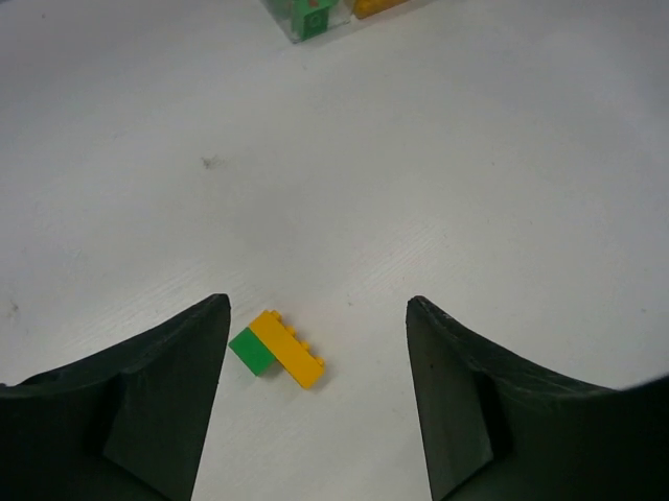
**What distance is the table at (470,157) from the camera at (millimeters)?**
403 mm

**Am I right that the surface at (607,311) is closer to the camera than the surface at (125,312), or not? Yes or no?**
no

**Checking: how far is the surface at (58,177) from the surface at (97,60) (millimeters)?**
127 mm

